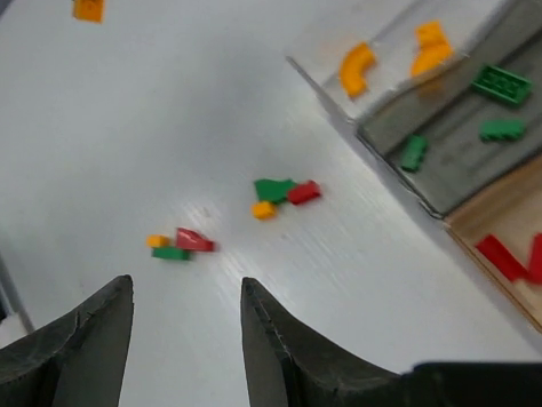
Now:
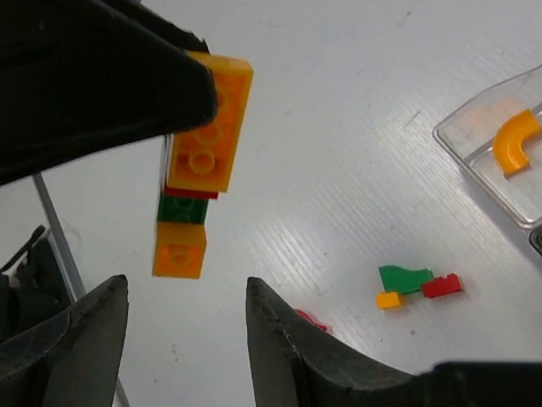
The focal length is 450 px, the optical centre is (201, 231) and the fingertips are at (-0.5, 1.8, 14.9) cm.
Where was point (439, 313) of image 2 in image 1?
[303, 217]
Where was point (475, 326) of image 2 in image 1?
[330, 224]
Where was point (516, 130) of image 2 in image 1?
[355, 59]
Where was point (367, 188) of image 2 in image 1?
[241, 110]
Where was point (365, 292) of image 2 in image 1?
[243, 204]
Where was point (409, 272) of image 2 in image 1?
[278, 183]
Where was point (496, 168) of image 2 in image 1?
[343, 92]
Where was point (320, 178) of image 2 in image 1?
[204, 108]
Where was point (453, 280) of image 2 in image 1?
[312, 186]
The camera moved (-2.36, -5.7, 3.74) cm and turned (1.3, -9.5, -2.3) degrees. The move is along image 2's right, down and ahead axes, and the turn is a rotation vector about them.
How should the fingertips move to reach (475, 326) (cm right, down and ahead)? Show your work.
Same point in image 1: (330, 224)
Lens distortion: small
With the camera's turn undone = (330, 224) rotated by (-1.3, 9.5, 2.3) degrees = (416, 241)
Shift in y = 241 - 326 = -85 px
Pixels from centre = 241 - 231 = 10 px
Depth = (focal length × move down - pixels from centre × move ahead) / shift = (450 × (-5.7) - 10 × 3.74) / (-85) = (-2565 - 37.4) / (-85) = -2602.4 / (-85) = 30.6 cm
Right of the camera ≈ 18.9 cm
Down from the camera ≈ 6.5 cm
Offset = (right, down, depth) - fingertips = (18.9, 6.5, 30.6) - (-0.5, 1.8, 14.9) = (19.4, 4.7, 15.7) cm
Would the fingertips close on that exact spot? no
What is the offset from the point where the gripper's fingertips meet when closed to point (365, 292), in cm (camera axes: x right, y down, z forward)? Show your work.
Same point in image 1: (243, 204)
Lens distortion: small
With the camera's turn undone = (243, 204) rotated by (-1.3, 9.5, 2.3) degrees = (321, 217)
Shift in y = 217 - 292 = -75 px
Pixels from centre = 217 - 231 = -14 px
Depth = (focal length × move down - pixels from centre × move ahead) / shift = (450 × (-5.7) - (-14) × 3.74) / (-75) = (-2565 - (-52.36)) / (-75) = -2512.64 / (-75) = 33.5 cm
Right of the camera = (x - centre x) × depth / focal length = (365 - 201) × 33.5 / 450 = 12.2 cm
Down from the camera = (y - centre y) × depth / focal length = (292 - 231) × 33.5 / 450 = 4.5 cm
Offset = (right, down, depth) - fingertips = (12.2, 4.5, 33.5) - (-0.5, 1.8, 14.9) = (12.7, 2.7, 18.6) cm
Would the fingertips close on that exact spot? no
